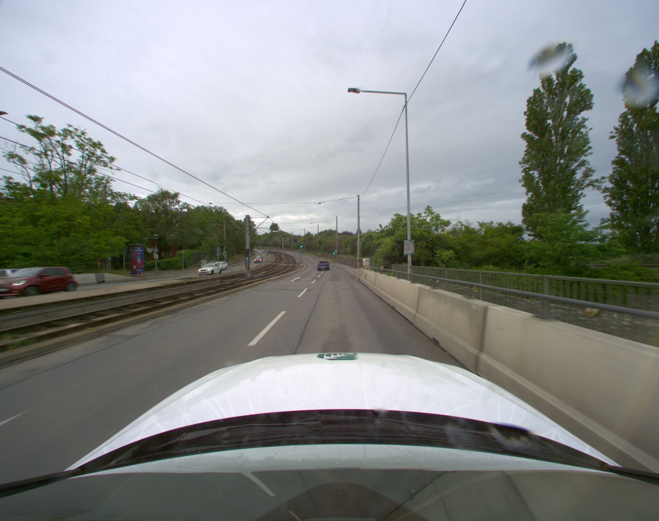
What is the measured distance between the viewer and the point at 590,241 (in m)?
21.6

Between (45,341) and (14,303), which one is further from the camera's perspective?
(14,303)

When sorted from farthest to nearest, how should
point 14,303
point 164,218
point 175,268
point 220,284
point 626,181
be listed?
point 164,218 > point 175,268 > point 626,181 > point 220,284 > point 14,303

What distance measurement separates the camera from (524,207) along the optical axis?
31936mm

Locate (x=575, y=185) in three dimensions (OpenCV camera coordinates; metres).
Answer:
(28.33, -8.54, 28.97)

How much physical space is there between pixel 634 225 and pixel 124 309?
4906cm

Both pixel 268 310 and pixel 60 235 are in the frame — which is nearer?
pixel 268 310

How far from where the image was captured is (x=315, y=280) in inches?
726

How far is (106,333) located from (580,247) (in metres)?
29.2

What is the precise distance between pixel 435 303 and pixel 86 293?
55.7 feet

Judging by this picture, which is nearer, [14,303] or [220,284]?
[14,303]

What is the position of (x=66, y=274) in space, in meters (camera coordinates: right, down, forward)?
(-14.90, 0.87, 13.76)

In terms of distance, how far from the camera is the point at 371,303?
28.3 ft

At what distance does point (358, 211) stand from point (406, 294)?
32325mm

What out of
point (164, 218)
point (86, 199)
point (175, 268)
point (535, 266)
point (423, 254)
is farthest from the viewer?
point (164, 218)

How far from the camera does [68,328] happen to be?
637cm

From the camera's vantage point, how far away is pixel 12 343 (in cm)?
515

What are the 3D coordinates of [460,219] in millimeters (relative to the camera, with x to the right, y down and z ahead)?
(15446, -4739, 30178)

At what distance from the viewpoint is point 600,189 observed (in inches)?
1120

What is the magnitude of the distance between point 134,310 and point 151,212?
57.9 m

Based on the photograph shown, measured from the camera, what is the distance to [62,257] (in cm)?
2051

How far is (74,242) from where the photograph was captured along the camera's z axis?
864 inches

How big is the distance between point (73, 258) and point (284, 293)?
886 inches
